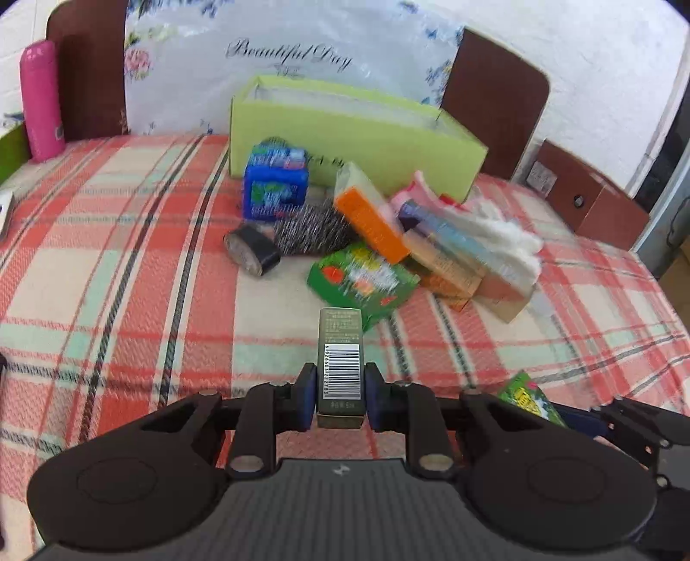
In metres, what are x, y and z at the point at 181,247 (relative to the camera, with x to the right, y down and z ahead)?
(-0.131, -0.037, 0.240)

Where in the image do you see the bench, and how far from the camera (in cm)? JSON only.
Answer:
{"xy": [108, 267], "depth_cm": 20.7}

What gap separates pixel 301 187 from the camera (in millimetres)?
259

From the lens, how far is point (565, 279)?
14.01 inches

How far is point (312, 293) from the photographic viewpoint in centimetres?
23.9

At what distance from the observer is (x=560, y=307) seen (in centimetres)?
31.1

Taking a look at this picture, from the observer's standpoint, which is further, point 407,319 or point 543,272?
point 543,272

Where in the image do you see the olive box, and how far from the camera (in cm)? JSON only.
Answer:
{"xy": [340, 366], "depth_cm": 14.1}

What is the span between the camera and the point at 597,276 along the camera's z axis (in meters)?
0.392

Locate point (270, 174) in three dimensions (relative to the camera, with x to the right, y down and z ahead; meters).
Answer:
(-0.057, -0.095, 0.245)

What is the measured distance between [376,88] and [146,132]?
13.95 inches

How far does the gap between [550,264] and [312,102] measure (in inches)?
15.63

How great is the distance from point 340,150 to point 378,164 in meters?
0.044

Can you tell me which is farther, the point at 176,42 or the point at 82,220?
the point at 176,42

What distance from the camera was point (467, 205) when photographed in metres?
0.348

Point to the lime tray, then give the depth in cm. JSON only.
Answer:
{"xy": [359, 133], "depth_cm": 29.0}

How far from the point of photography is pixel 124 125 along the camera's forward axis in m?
0.359

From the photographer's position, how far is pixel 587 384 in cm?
23.8

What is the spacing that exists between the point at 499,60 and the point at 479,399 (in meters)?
0.538

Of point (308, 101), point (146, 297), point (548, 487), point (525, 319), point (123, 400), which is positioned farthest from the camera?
point (308, 101)
